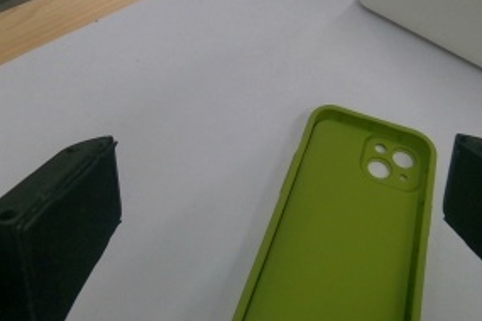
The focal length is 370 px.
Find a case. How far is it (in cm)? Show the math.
Position in the image: (342, 239)
Opposite edges: (272, 217), (429, 234)
Apparent span = sqrt((429 - 272)^2 + (234 - 217)^2) = 158 px
Actual span ≈ 7.9 cm
Depth = focal length * actual span / apparent span = 370 * 7.9 / 158 = 18.5 cm
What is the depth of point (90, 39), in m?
0.28
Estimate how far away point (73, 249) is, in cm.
7.4
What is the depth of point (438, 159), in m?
0.22
